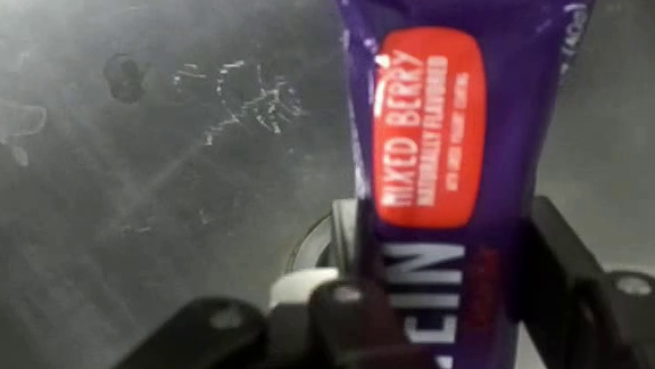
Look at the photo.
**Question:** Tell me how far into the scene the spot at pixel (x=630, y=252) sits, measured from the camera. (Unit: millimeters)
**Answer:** 398 millimeters

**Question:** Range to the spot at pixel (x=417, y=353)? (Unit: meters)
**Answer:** 0.105 meters

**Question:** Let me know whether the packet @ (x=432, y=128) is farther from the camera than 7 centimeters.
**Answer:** Yes

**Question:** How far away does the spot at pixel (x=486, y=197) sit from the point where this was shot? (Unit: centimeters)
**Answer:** 14.5 centimeters

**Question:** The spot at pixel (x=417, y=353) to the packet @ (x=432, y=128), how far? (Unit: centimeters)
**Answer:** 4.6 centimeters

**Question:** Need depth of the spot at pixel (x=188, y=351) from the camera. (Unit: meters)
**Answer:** 0.114 meters

